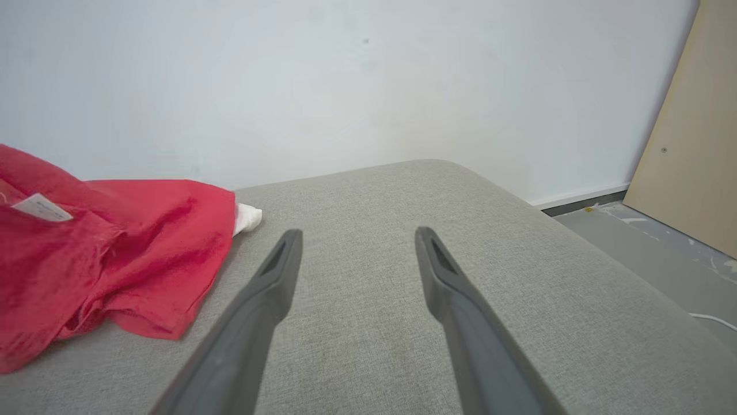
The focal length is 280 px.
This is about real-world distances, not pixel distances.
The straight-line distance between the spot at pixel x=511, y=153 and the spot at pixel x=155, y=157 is 32.2 in.
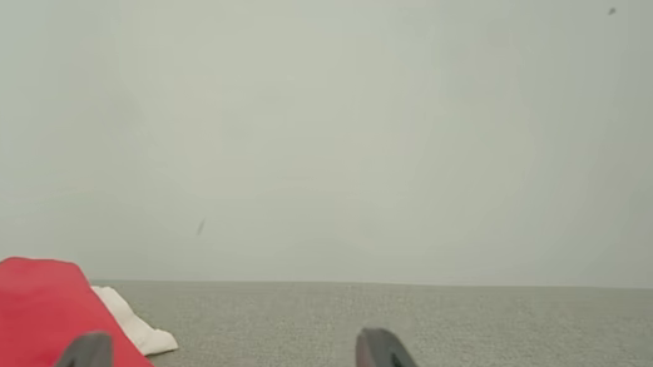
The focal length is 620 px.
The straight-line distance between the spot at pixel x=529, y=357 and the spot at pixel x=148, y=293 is 11.2 in.
